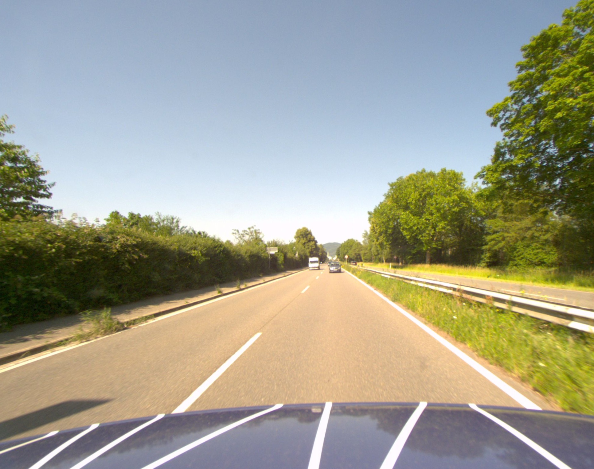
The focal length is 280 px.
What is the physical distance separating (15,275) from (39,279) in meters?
0.59

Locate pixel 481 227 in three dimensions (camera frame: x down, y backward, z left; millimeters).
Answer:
(-1282, -43689, -30988)

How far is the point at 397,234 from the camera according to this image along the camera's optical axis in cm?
5138

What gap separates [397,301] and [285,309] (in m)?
3.92

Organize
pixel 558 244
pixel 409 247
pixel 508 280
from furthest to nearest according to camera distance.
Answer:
pixel 409 247 > pixel 558 244 > pixel 508 280

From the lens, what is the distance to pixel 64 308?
911 cm

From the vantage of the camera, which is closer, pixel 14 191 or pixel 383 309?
pixel 383 309

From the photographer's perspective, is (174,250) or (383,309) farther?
(174,250)

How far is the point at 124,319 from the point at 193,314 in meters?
2.01

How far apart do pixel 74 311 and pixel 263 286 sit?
41.1ft

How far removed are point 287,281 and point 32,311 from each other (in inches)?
697

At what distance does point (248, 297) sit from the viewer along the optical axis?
14285 mm

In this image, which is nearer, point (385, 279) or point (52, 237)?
point (52, 237)

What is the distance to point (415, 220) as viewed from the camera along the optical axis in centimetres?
4488

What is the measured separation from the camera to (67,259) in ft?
31.6

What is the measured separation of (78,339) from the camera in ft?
21.8

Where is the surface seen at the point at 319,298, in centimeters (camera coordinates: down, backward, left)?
(286, -1209, -107)

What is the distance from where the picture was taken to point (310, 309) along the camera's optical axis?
375 inches

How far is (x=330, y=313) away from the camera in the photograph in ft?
28.3

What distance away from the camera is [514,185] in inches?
757

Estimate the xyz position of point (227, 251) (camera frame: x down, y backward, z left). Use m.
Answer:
(1.42, -22.34, 5.17)

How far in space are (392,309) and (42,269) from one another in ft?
34.2

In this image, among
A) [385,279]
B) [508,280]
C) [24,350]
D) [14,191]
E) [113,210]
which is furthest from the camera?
[113,210]
